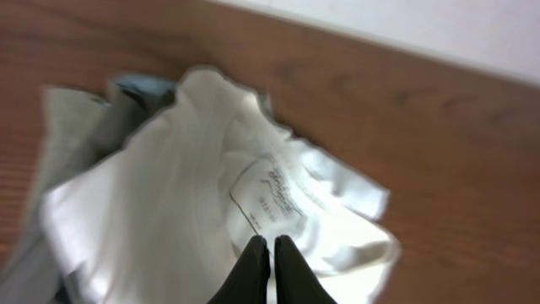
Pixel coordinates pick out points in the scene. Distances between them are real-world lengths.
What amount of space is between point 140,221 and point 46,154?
16.9cm

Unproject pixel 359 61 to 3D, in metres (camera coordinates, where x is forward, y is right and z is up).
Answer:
(0.437, 0.140, 0.146)

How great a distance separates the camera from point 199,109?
210 mm

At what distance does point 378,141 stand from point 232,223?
283 mm

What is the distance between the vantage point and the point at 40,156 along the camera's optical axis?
0.276 m

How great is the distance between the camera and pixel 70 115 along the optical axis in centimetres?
26.6

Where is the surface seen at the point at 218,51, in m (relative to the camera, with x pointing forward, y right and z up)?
(0.373, -0.072, 0.138)

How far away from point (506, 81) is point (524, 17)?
0.158 m

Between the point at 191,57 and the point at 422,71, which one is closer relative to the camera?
the point at 191,57

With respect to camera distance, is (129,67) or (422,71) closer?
(129,67)

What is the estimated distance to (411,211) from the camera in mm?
382

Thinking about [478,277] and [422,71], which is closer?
[478,277]

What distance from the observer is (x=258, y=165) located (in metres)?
0.208

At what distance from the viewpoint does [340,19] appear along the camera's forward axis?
42.7cm

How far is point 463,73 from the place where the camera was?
0.498 metres

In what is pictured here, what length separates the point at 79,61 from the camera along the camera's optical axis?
31.9 cm

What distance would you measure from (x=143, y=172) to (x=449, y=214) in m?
0.415
